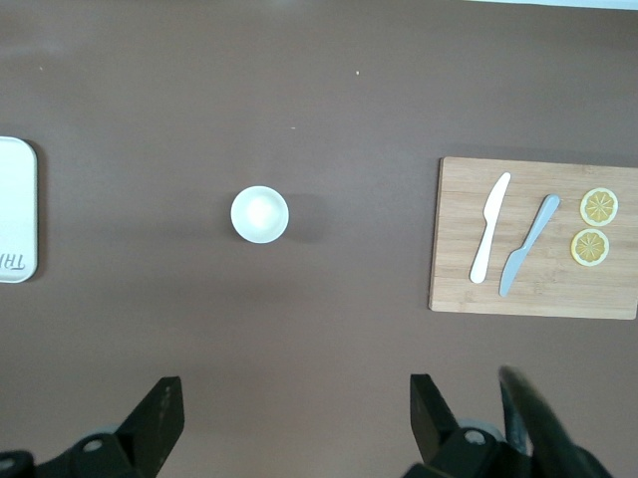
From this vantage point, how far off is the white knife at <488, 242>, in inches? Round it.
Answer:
Close to 23 in.
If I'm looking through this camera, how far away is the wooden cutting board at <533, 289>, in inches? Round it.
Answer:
That's 24 in.
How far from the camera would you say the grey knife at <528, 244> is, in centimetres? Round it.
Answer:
Approximately 59 cm.
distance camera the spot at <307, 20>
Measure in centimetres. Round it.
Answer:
That's 57 cm.
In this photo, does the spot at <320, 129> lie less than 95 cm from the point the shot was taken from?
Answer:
yes
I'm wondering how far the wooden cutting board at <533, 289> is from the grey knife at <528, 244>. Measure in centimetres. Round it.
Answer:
~7 cm
